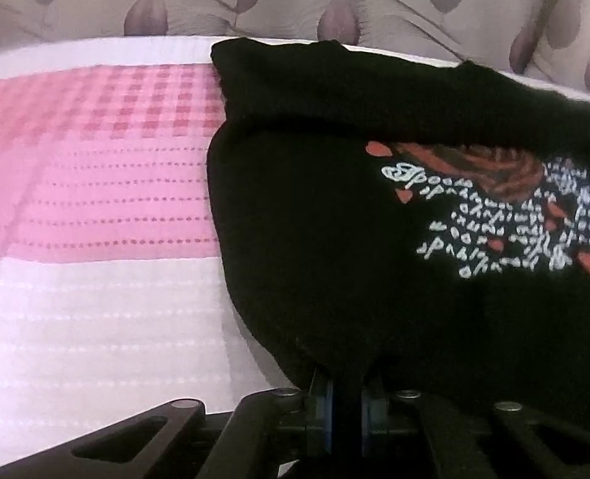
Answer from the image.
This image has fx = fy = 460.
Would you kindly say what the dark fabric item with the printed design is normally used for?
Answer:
It looks like a piece of clothing, which is normally worn on the body.
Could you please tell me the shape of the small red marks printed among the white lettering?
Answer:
Small rounded blobs
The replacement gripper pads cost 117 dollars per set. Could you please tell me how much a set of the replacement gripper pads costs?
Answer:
117 dollars
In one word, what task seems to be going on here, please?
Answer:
Folding
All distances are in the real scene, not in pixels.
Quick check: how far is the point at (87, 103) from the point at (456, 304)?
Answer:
34.9 centimeters
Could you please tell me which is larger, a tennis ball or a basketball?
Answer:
A basketball is larger than a tennis ball.
